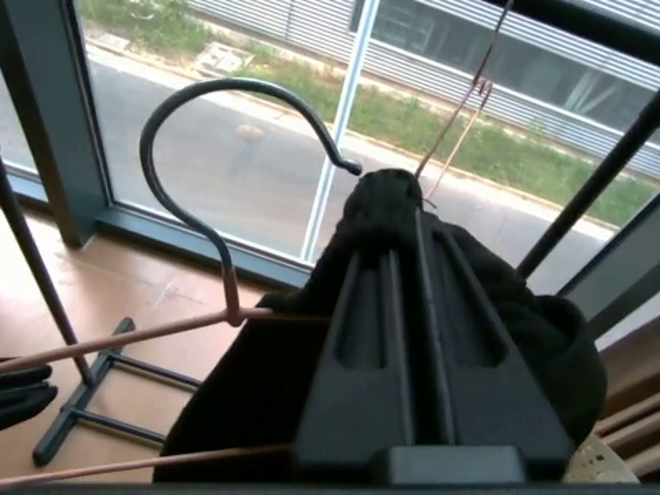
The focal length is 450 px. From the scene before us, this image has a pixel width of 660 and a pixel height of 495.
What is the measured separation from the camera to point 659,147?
94.6cm

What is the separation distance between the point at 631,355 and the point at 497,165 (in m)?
0.636

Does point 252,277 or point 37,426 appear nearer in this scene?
point 37,426

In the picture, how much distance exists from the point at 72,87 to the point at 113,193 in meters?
0.408

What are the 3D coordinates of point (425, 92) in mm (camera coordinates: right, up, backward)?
(227, 364, -1022)

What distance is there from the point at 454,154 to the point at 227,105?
60.5 centimetres

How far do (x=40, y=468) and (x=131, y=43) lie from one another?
98.9cm

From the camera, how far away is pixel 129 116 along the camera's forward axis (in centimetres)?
125.1

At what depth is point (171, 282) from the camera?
1.330 metres

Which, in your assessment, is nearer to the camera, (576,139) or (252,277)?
(576,139)

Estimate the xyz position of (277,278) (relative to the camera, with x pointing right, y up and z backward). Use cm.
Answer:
(-16.5, -9.8, -145.1)

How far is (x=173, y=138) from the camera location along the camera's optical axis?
1.301 metres

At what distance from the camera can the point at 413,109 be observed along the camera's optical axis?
105.9 cm

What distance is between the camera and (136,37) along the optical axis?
1.104 metres

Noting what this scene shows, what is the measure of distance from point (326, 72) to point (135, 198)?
796 mm

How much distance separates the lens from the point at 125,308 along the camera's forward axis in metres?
1.250

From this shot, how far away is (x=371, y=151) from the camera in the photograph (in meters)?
1.183

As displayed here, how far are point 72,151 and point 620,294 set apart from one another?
4.724 ft

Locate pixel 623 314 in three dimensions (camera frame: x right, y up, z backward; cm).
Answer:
(74.5, -16.9, -105.3)

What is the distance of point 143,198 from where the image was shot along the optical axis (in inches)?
58.31
